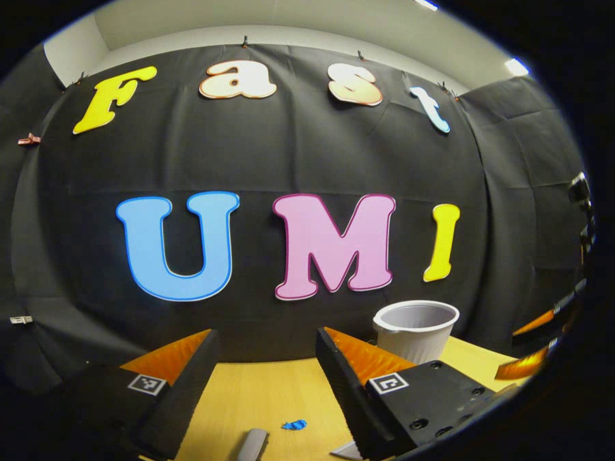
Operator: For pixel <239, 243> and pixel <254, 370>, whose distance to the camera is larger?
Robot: pixel <254, 370>
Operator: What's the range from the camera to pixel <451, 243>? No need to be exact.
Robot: 64 cm
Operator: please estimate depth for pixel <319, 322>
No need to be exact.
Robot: 57 cm
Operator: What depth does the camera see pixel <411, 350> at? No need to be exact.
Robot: 36 cm
